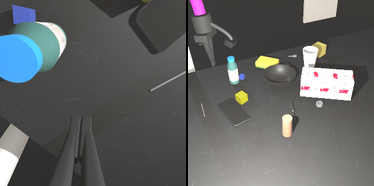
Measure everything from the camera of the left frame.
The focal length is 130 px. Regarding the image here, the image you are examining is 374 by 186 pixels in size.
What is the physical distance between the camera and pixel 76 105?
0.254 metres

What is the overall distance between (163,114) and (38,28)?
0.281 m

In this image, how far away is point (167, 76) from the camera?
242 mm

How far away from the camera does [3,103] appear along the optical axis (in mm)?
239

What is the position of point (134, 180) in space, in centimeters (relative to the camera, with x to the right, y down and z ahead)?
(12.5, 26.0, 39.4)

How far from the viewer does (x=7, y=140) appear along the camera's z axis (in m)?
0.458

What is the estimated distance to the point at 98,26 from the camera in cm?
19.4

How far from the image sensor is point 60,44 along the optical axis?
138 mm

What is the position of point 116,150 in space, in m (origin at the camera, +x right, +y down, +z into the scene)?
(0.058, 0.142, 0.325)

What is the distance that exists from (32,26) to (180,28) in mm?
205

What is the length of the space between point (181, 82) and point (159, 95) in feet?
0.146

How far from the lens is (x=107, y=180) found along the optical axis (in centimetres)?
38.2

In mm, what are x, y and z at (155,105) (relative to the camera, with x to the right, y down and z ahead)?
(128, 25, 270)

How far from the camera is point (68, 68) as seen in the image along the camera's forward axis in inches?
8.66

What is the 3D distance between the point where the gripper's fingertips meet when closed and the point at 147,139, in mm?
245

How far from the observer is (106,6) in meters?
0.184

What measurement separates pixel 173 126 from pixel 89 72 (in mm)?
233

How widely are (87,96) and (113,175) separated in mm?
268

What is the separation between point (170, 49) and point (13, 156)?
0.520m
